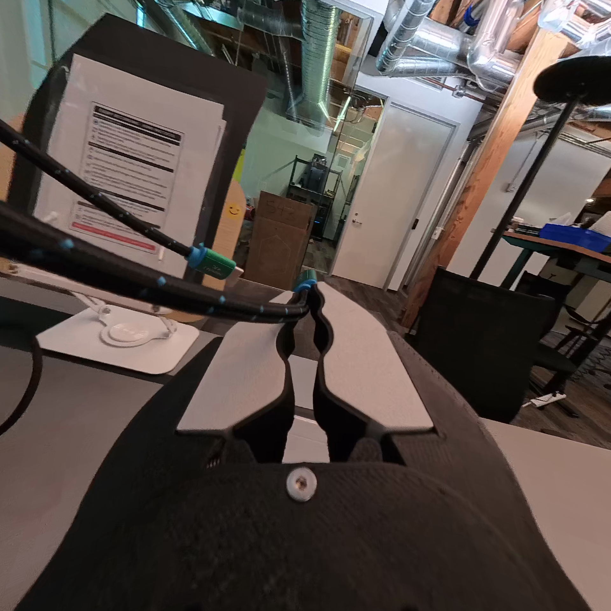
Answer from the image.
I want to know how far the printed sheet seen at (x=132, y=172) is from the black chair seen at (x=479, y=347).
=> 0.95 m
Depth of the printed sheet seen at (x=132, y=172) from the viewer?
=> 0.37 m
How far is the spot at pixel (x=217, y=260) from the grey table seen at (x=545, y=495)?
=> 0.70 m
